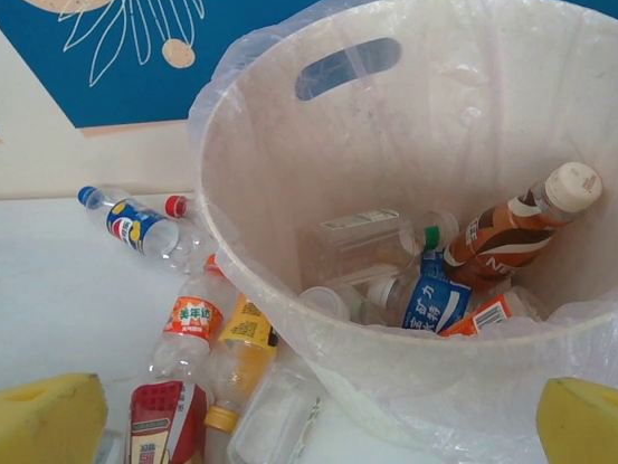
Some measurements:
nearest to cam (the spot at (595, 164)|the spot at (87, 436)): The spot at (87, 436)
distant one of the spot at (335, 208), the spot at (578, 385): The spot at (335, 208)
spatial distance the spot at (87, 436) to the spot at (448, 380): 121mm
